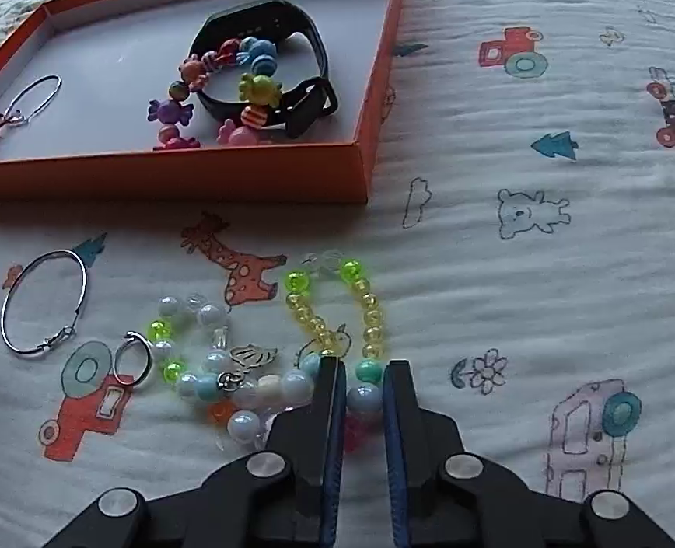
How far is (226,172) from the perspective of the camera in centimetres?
16.2

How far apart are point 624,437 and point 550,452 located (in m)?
0.023

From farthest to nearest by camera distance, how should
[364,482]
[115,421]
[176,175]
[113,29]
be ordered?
[113,29]
[176,175]
[115,421]
[364,482]

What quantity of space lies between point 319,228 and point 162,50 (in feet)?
0.583

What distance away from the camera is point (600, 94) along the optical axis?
0.178 meters

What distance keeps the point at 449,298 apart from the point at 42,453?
15.0 centimetres

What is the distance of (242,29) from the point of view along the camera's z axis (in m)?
0.218

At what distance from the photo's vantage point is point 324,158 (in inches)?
5.85

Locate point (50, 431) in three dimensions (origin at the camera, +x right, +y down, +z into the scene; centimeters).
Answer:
(-10.2, 5.7, 14.2)

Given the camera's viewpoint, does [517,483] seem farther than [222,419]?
No

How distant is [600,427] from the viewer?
11.4 centimetres

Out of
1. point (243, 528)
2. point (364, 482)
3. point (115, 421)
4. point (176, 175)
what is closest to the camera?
point (243, 528)

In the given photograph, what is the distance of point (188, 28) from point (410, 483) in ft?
0.935

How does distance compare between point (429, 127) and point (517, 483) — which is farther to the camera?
point (429, 127)

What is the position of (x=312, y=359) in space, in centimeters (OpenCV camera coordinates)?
(-0.8, 2.5, 14.0)

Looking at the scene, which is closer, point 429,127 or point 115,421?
point 115,421

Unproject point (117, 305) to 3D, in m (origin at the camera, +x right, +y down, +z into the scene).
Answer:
(-0.082, 0.013, 0.164)

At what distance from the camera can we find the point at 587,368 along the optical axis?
123 mm

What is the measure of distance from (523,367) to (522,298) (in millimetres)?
23

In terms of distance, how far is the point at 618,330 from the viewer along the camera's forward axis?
4.99 inches

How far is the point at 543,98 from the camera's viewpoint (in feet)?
0.596

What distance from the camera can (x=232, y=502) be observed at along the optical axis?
0.229ft

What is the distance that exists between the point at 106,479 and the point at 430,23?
0.250 meters
